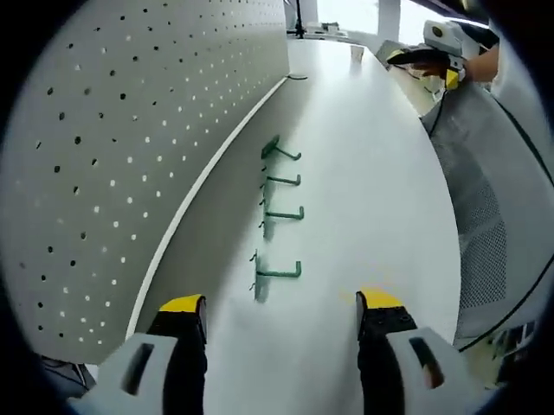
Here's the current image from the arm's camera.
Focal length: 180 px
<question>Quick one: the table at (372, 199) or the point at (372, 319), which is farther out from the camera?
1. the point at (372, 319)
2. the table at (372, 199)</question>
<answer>2</answer>
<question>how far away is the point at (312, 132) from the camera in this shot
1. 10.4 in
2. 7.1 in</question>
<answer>1</answer>
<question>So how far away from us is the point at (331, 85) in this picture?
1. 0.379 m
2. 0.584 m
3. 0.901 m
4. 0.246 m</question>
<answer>1</answer>
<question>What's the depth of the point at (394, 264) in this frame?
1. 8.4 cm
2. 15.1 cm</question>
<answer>2</answer>
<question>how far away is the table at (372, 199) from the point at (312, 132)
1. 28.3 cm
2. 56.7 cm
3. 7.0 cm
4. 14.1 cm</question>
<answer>4</answer>
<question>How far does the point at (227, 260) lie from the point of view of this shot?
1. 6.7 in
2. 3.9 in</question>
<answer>1</answer>
